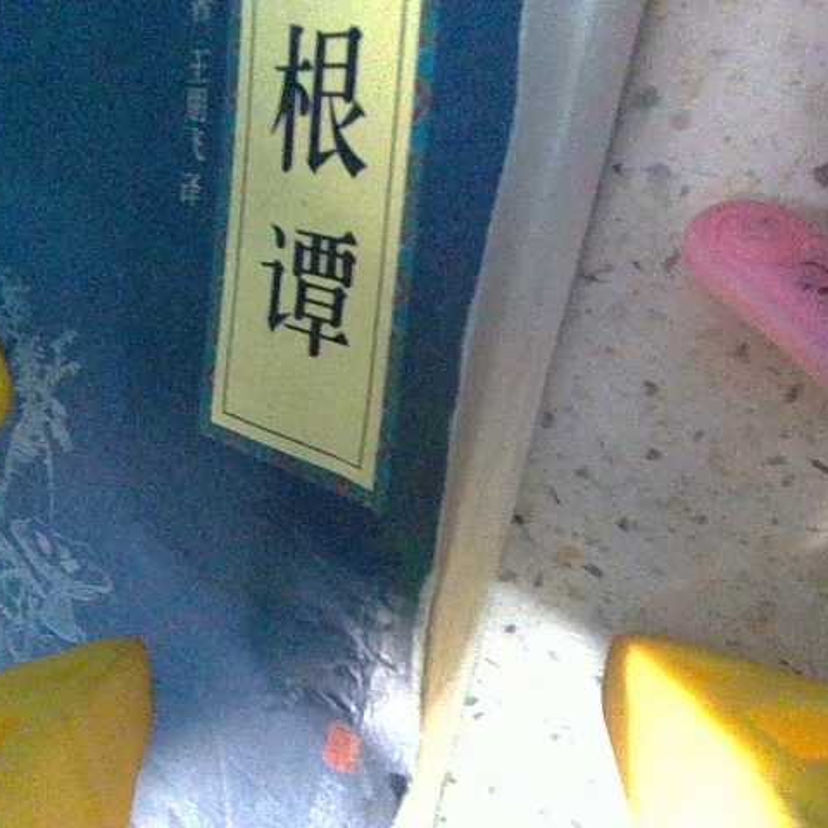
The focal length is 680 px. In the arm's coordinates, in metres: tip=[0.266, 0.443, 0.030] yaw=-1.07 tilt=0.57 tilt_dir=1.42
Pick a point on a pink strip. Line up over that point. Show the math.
Pink strip: at (796, 302)
Spot straight below the gripper: (393, 655)
Gap right in the image ≈ 0.047 m
Gap up in the image ≈ 0.048 m
Image right, in the arm's axes = (cos(yaw), sin(yaw)) = (cos(-1.07), sin(-1.07)) = (0.480, -0.877)
Image up, in the arm's axes = (-sin(yaw), cos(yaw)) = (0.877, 0.480)
Move = gap right · image right + gap up · image up = 0.047 · (0.480, -0.877) + 0.048 · (0.877, 0.480) = (0.065, -0.018) m
Goal = tip + move = (0.266, 0.443) + (0.065, -0.018) = (0.331, 0.425) m
Length of the move = √(0.065² + (-0.018)²) = 0.067 m
Already lined up (within 0.02 m)? 0.067 ≥ 0.02, so no
